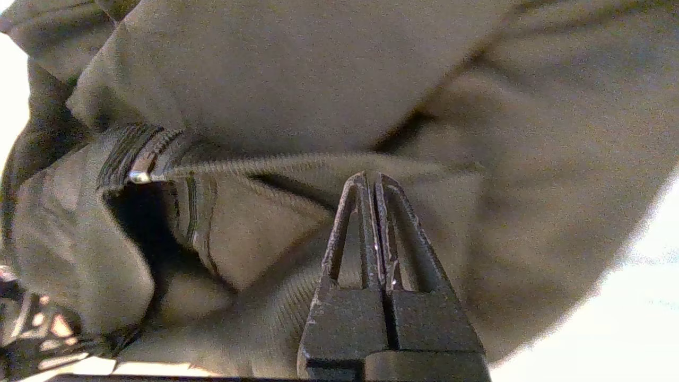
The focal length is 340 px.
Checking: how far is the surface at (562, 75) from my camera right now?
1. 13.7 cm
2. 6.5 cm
1

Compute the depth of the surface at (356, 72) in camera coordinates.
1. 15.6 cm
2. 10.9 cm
1

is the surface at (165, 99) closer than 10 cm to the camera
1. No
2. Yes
1

